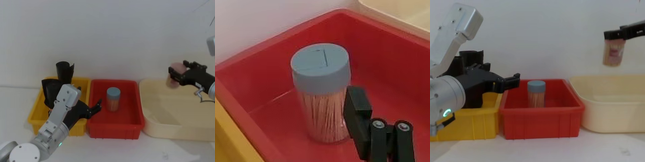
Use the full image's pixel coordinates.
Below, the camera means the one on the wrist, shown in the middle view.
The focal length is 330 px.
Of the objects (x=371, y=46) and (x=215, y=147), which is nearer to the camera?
(x=215, y=147)

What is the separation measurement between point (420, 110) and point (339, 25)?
13.4 cm

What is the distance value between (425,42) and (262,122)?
18.3cm

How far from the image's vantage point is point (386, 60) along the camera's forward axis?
370mm

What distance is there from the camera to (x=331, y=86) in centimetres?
28.6

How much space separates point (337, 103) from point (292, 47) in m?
0.107

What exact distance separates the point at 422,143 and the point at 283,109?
0.145 metres

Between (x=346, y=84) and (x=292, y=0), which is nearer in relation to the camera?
(x=346, y=84)

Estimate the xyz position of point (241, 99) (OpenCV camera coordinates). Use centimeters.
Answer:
(-8.9, 2.1, 35.4)

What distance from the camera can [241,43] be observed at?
1.140ft

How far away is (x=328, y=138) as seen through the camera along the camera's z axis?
324 mm

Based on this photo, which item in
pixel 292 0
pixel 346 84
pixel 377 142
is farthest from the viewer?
pixel 292 0

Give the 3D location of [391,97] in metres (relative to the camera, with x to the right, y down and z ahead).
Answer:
(0.074, 0.017, 0.377)

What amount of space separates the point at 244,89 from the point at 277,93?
0.045m

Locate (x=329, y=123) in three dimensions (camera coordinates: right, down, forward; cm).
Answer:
(0.6, 3.9, 31.1)

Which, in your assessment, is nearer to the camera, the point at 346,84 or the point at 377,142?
the point at 377,142

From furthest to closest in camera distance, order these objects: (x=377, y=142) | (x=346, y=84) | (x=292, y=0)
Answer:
(x=292, y=0) > (x=346, y=84) > (x=377, y=142)

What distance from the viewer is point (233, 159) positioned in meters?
0.276

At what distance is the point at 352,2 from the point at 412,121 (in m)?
0.172

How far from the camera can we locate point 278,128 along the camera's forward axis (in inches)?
13.74

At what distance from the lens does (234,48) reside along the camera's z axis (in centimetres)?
34.4

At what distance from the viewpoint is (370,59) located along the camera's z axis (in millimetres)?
391

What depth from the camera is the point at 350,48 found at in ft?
1.355
